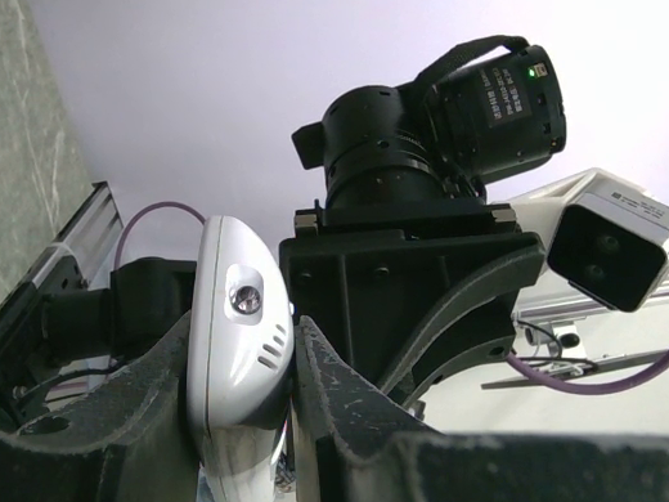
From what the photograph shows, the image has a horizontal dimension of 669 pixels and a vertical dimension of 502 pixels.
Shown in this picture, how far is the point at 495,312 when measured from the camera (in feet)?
0.842

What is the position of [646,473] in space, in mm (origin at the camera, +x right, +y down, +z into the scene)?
(18, 13, 34)

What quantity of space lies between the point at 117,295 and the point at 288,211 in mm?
332

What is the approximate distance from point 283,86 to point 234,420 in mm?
631

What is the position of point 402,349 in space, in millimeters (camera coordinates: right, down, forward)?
(23, 35, 201)

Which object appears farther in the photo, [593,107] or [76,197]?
[593,107]

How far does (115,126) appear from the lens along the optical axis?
0.681m

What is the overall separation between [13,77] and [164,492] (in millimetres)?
572

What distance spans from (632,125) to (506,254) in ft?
2.308

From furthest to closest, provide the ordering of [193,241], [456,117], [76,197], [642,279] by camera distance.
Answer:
1. [193,241]
2. [76,197]
3. [456,117]
4. [642,279]

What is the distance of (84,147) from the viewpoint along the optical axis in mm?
688

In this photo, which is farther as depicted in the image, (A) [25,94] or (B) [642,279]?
(A) [25,94]

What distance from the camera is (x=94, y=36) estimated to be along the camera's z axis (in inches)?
24.89

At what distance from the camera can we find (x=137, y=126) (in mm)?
684

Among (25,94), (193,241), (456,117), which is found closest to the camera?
(456,117)

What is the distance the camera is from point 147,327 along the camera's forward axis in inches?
17.59

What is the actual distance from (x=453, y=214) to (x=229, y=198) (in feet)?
1.809

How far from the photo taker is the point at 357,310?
211mm

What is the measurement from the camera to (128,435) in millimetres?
67

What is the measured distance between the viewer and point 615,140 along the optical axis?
2.661 ft

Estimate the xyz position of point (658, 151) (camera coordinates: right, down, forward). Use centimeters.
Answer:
(45.9, -14.2, 84.3)

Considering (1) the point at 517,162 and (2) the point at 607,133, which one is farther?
(2) the point at 607,133

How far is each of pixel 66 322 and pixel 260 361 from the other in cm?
43.5
